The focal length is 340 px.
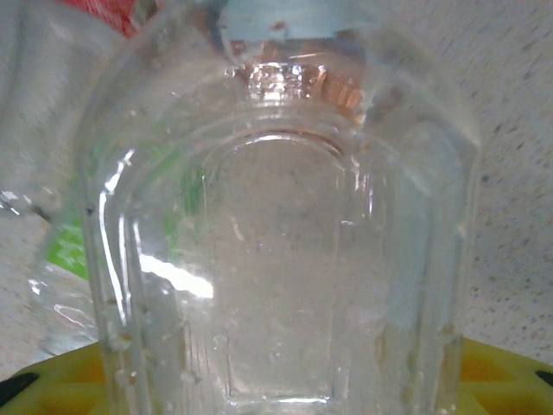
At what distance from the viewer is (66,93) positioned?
0.238m

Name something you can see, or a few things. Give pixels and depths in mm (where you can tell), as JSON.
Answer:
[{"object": "light blue cap", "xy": [281, 17], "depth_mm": 220}, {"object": "clear ribbed bottle", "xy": [276, 259]}]

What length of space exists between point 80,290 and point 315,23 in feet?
0.767

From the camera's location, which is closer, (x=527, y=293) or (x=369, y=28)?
(x=527, y=293)

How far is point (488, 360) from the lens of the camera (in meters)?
0.065

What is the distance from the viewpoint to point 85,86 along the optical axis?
236mm

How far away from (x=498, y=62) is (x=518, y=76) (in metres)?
0.014

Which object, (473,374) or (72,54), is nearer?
(473,374)

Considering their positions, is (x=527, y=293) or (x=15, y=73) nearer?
(x=527, y=293)

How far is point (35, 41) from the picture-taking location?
0.803 feet

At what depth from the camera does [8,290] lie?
0.745ft

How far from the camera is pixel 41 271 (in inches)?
8.87

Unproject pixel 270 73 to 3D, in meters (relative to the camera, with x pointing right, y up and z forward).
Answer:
(-0.004, 0.088, 0.216)

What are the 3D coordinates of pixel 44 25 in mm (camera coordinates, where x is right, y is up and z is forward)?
(-171, 136, 245)

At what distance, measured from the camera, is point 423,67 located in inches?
8.30

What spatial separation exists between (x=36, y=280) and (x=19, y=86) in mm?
140

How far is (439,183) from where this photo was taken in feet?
0.688
